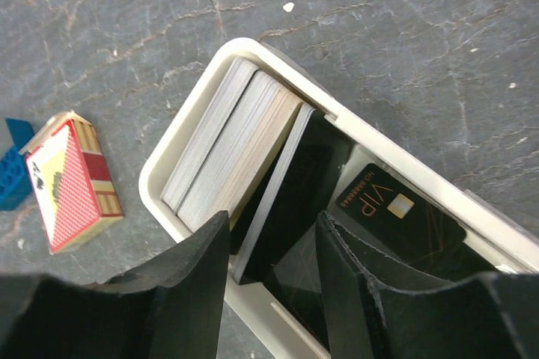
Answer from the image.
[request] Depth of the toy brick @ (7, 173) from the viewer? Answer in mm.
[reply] 292 millimetres
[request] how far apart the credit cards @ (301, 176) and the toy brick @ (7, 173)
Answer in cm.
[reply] 29.3 centimetres
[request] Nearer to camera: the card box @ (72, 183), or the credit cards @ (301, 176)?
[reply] the credit cards
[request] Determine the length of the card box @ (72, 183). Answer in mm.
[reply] 106 millimetres
